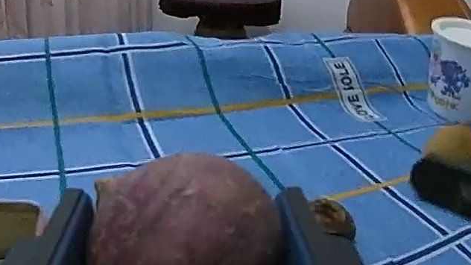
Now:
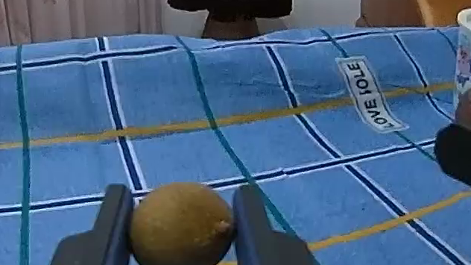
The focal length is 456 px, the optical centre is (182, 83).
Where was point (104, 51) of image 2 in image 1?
[123, 45]
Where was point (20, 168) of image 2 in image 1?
[52, 142]
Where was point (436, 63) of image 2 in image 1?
[413, 65]
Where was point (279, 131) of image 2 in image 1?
[274, 116]
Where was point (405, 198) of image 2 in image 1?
[380, 170]
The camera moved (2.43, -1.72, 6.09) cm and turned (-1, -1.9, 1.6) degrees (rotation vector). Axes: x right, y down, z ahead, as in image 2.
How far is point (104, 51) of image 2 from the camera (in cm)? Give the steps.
Match in image 1: (123, 45)
Lens distortion: small
Corrected for the turn = (123, 45) rotated by (1, 1.9, -1.6) degrees = (137, 39)
Disparity in x = 137 - 104 = 33 px
Pixels from centre = 137 - 182 = -45 px
Depth = (focal length * move right - pixels from centre * move ahead) / disparity = (456 * 2.43 - (-45) * 6.09) / 33 = (1108.08 - (-274.05)) / 33 = 1382.13 / 33 = 41.9 cm
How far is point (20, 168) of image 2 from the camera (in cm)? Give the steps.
Match in image 1: (52, 142)
Lens distortion: too large to triangulate
Depth ≈ 32.8 cm
